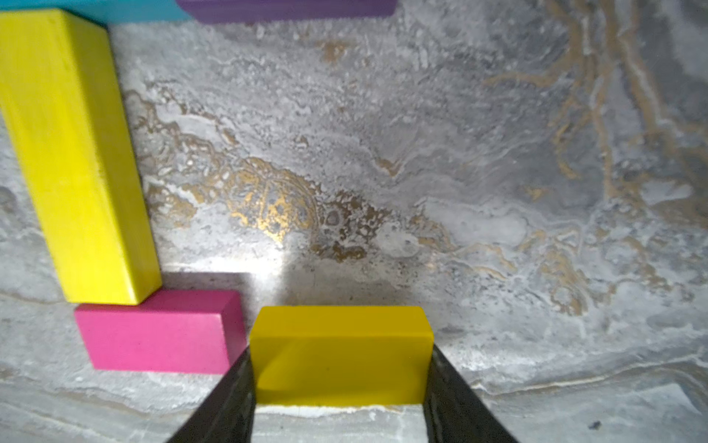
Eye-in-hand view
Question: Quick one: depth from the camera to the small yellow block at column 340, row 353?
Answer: Close to 8.3cm.

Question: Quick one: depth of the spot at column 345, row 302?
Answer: Close to 10.7cm.

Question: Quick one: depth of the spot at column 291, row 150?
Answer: Close to 9.1cm.

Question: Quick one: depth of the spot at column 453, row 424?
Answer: Close to 7.0cm.

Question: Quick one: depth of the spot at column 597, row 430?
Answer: Close to 11.7cm.

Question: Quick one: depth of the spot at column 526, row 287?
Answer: Close to 10.0cm.

